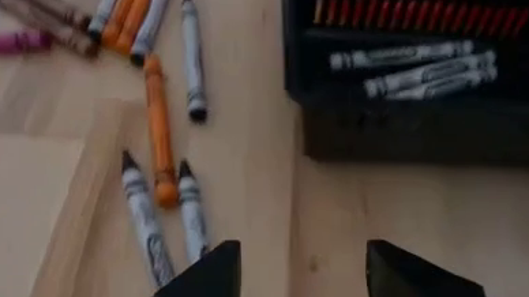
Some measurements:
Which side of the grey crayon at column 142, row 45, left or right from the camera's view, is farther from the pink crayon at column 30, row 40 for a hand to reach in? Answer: right
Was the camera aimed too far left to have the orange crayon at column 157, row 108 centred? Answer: no
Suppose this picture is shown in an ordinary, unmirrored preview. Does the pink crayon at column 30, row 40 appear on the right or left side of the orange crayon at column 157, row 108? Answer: left
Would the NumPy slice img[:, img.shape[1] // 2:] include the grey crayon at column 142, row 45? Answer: no
